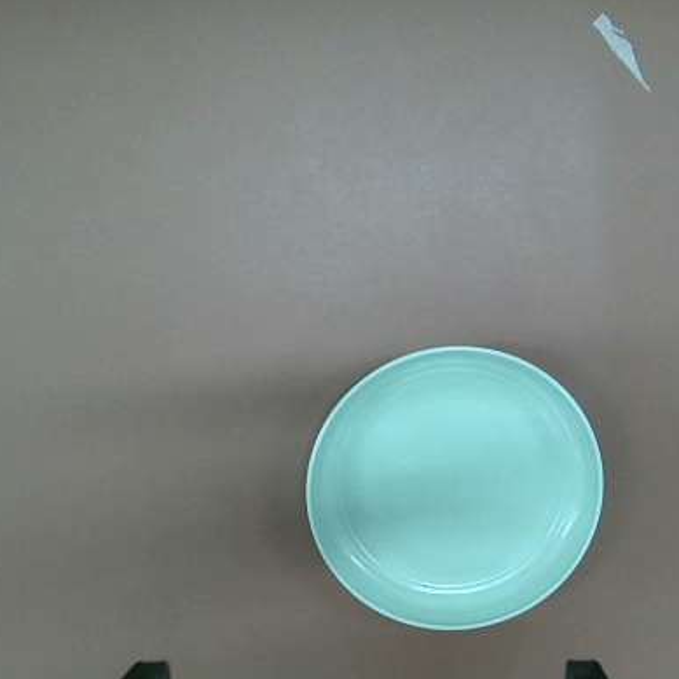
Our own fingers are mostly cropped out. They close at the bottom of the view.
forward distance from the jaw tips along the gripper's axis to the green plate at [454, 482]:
30.6 centimeters
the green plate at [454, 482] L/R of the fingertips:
right
